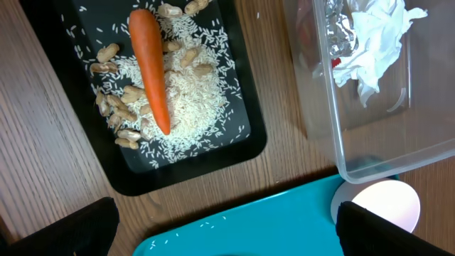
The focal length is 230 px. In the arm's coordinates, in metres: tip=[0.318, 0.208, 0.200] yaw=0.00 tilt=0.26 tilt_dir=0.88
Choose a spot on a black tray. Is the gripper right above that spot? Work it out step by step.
Black tray: pixel (133, 181)
Spot straight below the gripper: (201, 115)
Gap right in the picture ~ -0.086 m
Gap up in the picture ~ -0.080 m
Picture right, in the arm's axes = (cos(yaw), sin(yaw)) = (cos(0.00), sin(0.00)) = (1.000, 0.000)
Picture up, in the arm's axes = (-sin(yaw), cos(yaw)) = (0.000, 1.000)
Move = gap right * picture right + gap up * picture up = -0.086 * (1.000, 0.000) + (-0.080) * (0.000, 1.000) = (-0.086, -0.080) m
New position = tip + move = (0.318, 0.208) + (-0.086, -0.080) = (0.232, 0.128) m
Length of the move = sqrt((-0.086)**2 + (-0.080)**2) = 0.117 m
Lined up (within 0.02 m)? 0.117 >= 0.02, so no
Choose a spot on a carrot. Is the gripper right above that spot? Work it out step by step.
Carrot: pixel (144, 27)
Spot straight below the gripper: (201, 115)
Gap right in the picture ~ -0.055 m
Gap up in the picture ~ 0.095 m
Picture right, in the arm's axes = (cos(yaw), sin(yaw)) = (cos(0.00), sin(0.00)) = (1.000, 0.000)
Picture up, in the arm's axes = (-sin(yaw), cos(yaw)) = (0.000, 1.000)
Move = gap right * picture right + gap up * picture up = -0.055 * (1.000, 0.000) + 0.095 * (0.000, 1.000) = (-0.055, 0.095) m
New position = tip + move = (0.318, 0.208) + (-0.055, 0.095) = (0.263, 0.303) m
Length of the move = sqrt((-0.055)**2 + 0.095**2) = 0.110 m
Lined up (within 0.02 m)? 0.110 >= 0.02, so no
